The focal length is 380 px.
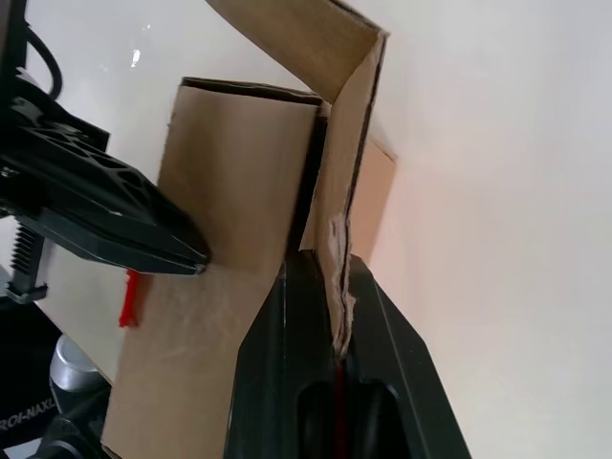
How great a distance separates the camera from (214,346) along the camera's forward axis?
115 millimetres

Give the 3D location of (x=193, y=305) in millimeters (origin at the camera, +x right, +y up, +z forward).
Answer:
(-33, -24, 118)

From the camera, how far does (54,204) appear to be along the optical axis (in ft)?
0.37

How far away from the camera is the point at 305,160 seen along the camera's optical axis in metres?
0.10

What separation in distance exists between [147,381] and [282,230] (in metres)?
0.07

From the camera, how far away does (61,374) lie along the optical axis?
408 mm

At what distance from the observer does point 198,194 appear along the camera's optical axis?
0.12 metres

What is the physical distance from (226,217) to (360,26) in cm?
6.7

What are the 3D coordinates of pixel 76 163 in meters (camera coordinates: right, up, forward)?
(-0.069, 0.020, 0.118)

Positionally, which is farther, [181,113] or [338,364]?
[181,113]

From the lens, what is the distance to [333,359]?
0.198 feet

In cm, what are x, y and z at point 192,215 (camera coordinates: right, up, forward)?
(-3.4, 0.4, 12.2)

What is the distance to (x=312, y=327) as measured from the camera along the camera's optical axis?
0.06m

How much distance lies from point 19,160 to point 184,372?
0.273ft

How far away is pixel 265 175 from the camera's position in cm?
10.9

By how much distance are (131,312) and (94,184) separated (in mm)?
49

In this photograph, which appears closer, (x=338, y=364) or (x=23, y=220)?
(x=338, y=364)

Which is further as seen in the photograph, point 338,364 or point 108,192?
point 108,192

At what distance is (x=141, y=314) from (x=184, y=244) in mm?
35

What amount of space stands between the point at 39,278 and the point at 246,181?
107 mm

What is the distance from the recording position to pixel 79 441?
0.36 meters
